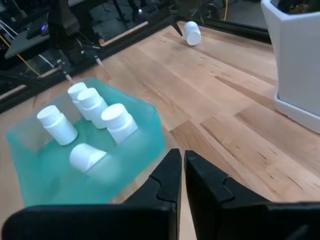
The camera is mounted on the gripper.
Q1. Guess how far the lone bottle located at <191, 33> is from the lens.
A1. I'd estimate 53.8 centimeters.

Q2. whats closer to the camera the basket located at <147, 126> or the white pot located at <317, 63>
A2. The white pot sits closer.

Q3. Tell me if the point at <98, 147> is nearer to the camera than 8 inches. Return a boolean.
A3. false

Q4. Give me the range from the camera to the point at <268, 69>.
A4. Around 36.8 centimeters.

